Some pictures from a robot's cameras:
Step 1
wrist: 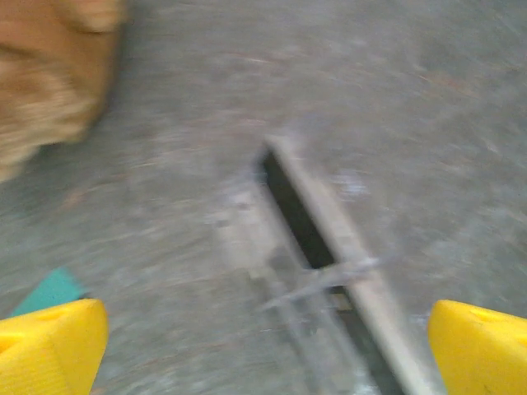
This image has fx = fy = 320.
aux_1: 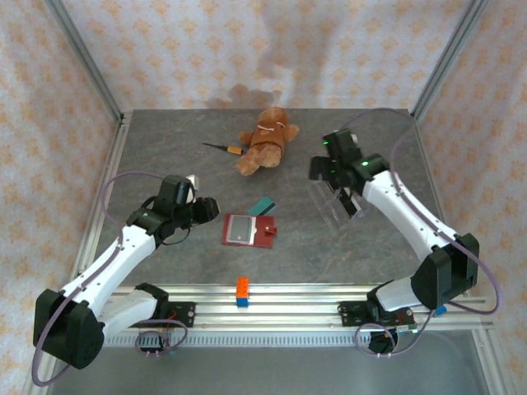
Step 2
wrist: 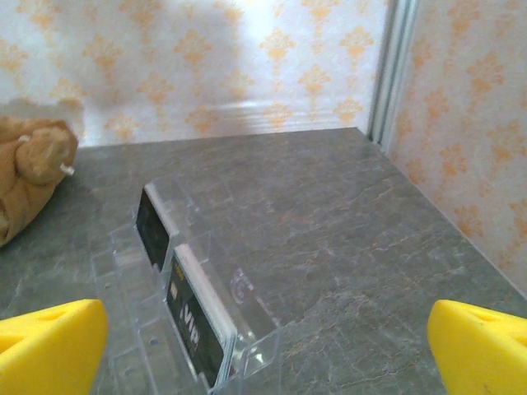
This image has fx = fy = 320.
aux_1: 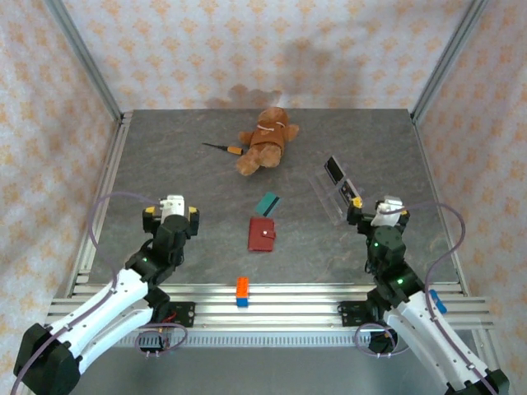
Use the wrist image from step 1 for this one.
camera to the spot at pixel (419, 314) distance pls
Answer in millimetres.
266

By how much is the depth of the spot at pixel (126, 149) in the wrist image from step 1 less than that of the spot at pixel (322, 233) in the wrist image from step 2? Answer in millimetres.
87

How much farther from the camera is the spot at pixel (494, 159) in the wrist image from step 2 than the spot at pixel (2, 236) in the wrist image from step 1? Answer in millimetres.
106

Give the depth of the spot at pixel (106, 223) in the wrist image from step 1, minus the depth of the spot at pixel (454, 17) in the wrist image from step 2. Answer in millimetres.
-151

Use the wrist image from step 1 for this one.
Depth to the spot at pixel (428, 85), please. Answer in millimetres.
306

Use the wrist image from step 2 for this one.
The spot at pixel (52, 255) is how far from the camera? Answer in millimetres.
363

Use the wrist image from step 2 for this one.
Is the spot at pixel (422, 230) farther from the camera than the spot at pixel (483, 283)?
Yes.

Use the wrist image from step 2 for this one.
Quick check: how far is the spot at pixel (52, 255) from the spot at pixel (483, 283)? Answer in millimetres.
470

